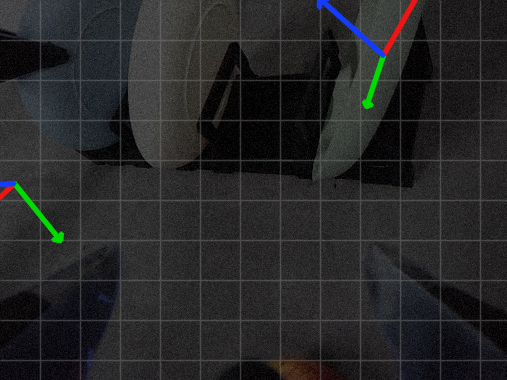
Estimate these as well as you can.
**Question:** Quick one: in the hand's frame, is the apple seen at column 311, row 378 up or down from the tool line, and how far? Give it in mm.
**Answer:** down 130 millimeters

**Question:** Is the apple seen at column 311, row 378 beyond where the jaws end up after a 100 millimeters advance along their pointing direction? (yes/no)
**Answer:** no

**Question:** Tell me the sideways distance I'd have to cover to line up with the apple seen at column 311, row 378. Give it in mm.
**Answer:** right 40 millimeters

